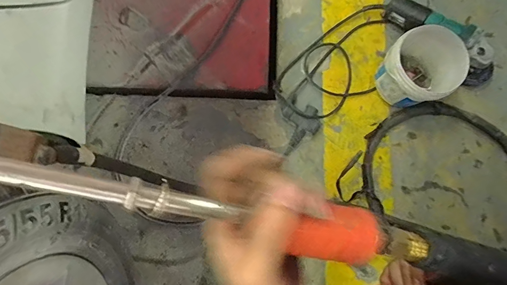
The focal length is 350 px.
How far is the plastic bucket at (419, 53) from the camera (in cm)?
74.6
